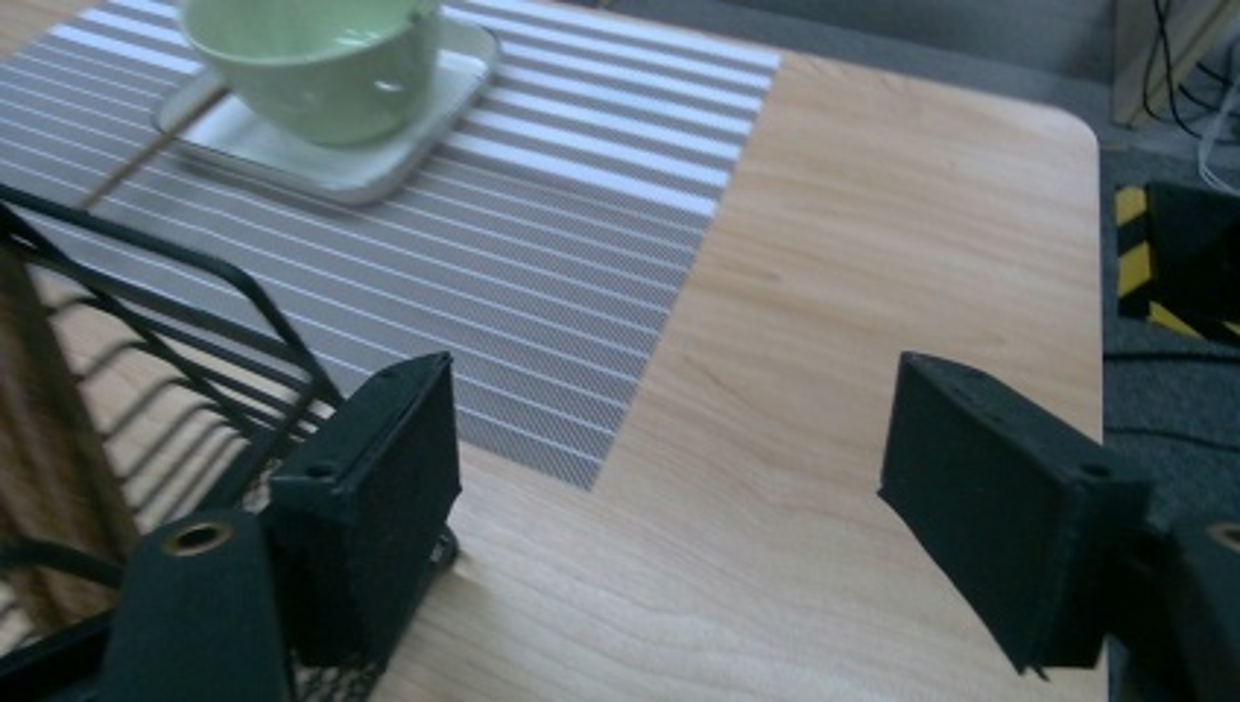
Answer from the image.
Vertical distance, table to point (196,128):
0.0 cm
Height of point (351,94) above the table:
4.5 cm
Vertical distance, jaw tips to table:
12.6 cm
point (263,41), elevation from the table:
3.6 cm
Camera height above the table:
22.5 cm
